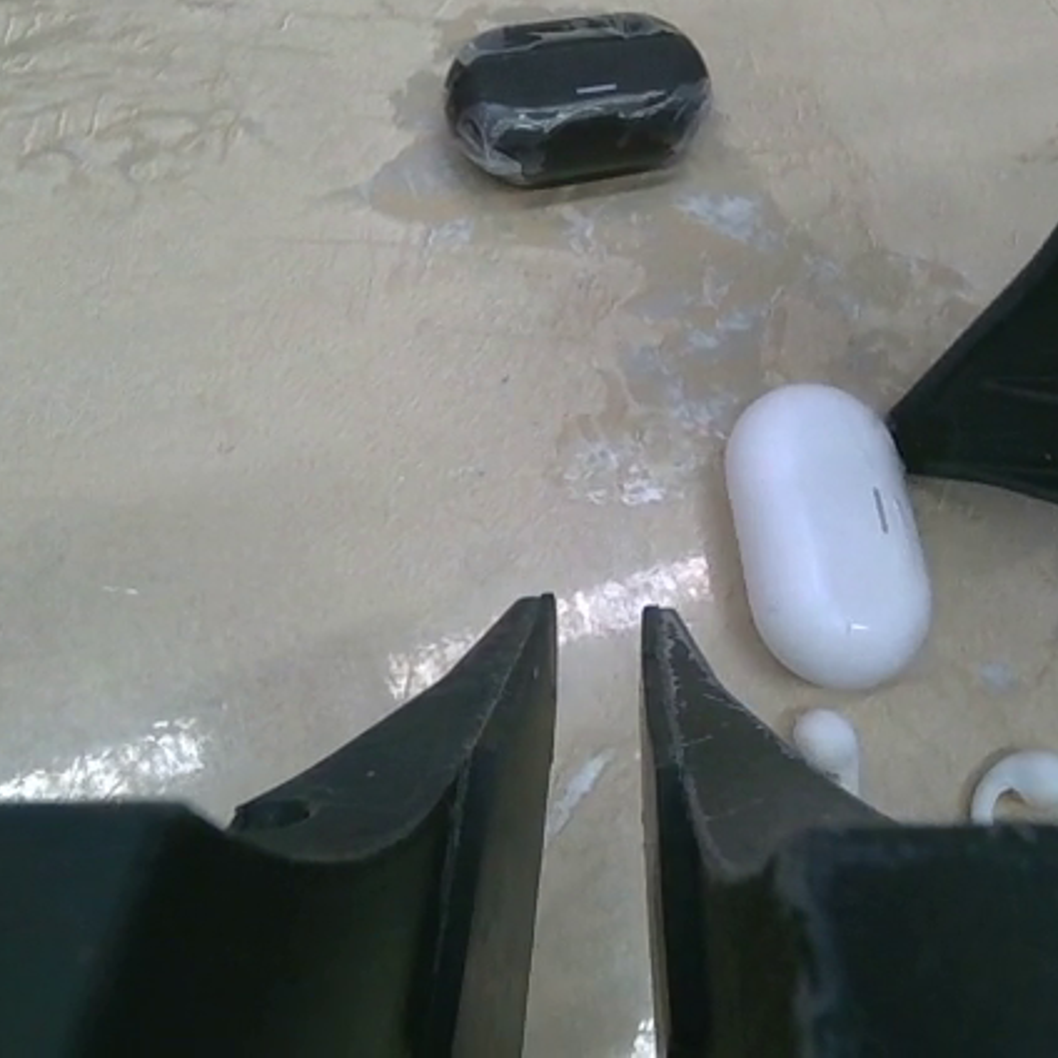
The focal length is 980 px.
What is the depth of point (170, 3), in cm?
24.3
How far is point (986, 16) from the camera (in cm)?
29.8
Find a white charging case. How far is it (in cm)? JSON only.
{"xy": [829, 547], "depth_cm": 19.9}
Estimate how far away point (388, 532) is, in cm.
20.6
